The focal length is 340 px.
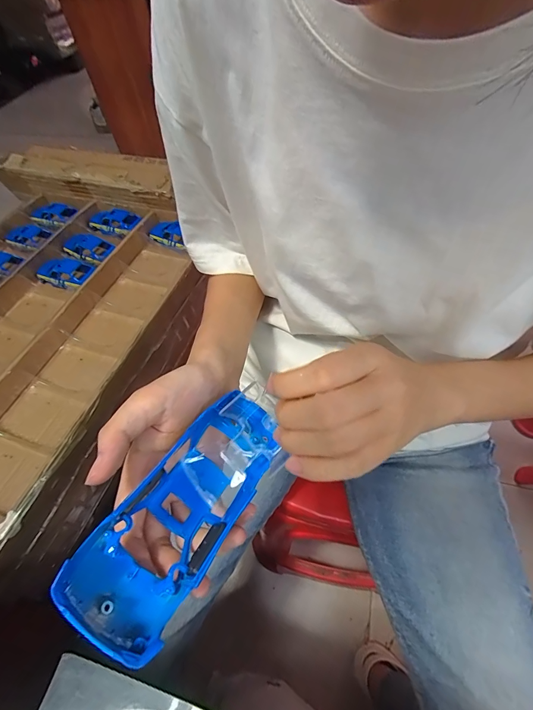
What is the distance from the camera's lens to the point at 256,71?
0.195m

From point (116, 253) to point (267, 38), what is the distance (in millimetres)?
521

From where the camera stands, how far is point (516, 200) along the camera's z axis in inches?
7.01

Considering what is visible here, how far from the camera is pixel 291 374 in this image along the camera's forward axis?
0.545 ft

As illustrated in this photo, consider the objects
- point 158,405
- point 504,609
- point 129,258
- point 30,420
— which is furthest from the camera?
point 129,258

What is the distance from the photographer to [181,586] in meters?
0.168

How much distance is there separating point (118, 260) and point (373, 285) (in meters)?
0.535

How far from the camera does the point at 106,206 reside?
74.2 cm

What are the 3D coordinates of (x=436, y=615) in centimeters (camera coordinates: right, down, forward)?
(17.4, 26.6, 34.7)

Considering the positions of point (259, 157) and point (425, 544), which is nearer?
point (259, 157)

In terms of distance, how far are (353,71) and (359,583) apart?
0.819 m

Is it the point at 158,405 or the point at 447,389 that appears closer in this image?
the point at 158,405

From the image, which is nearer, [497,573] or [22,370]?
[497,573]

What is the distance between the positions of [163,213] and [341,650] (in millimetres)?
987

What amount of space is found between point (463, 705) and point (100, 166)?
1.005 metres

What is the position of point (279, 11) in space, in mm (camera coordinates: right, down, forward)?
(6, -170, 167)

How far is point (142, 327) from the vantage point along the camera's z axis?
0.507 metres

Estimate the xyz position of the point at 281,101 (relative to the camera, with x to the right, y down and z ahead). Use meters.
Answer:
(0.009, -0.146, 0.195)

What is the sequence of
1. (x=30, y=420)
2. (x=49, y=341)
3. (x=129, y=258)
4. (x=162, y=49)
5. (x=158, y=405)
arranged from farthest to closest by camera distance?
(x=129, y=258), (x=49, y=341), (x=30, y=420), (x=162, y=49), (x=158, y=405)

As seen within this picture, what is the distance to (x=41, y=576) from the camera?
2.188 ft

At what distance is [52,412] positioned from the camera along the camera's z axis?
48.5 centimetres

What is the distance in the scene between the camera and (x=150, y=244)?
68.1 centimetres

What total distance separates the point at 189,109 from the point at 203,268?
15.3 cm
